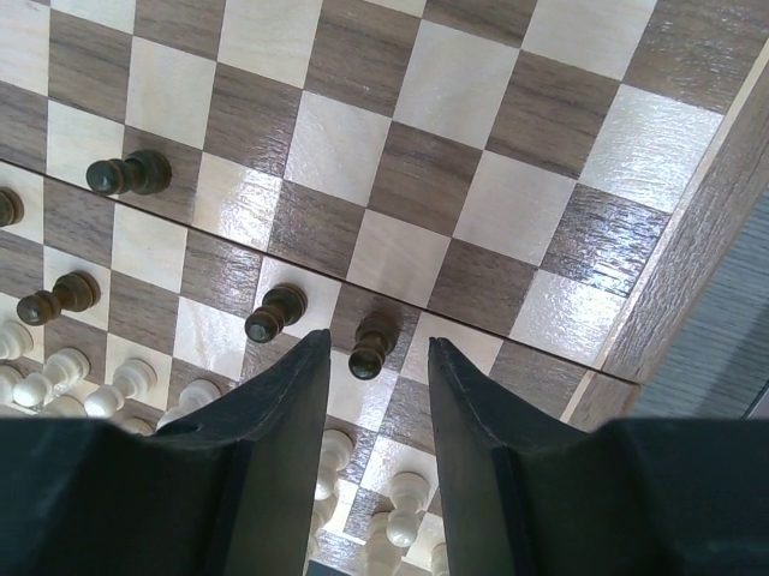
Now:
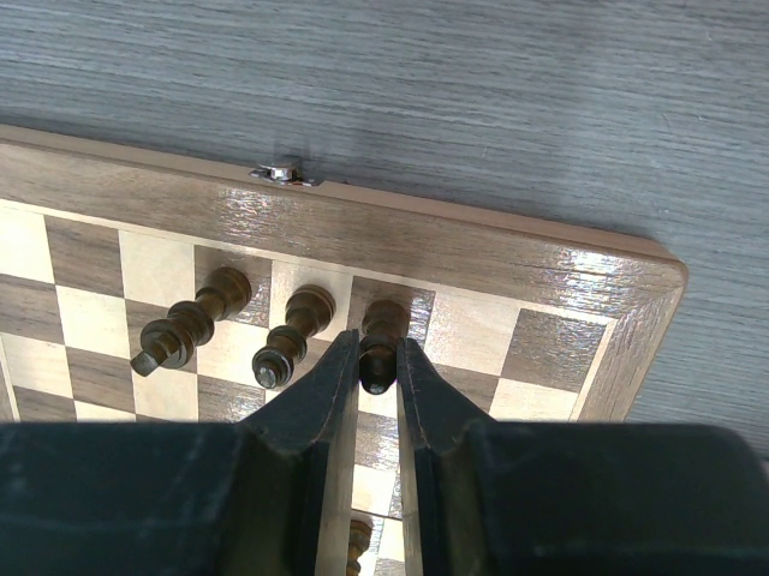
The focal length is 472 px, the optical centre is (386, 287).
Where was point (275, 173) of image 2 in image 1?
out of view
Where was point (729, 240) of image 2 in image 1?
out of view
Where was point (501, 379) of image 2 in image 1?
[622, 87]
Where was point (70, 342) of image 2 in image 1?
[57, 2]
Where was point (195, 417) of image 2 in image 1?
[201, 133]
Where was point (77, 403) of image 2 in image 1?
[51, 106]
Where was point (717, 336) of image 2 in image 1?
out of view
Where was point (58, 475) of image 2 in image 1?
on the gripper
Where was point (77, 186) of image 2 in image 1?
out of view
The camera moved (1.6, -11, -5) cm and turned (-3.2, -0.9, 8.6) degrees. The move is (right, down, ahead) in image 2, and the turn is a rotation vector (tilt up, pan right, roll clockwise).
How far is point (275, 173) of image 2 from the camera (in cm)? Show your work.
In image 1: out of view, so can't triangulate
Depth ≈ 16.9 cm
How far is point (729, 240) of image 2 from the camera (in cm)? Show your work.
In image 1: out of view, so can't triangulate
Depth ≈ 17.2 cm
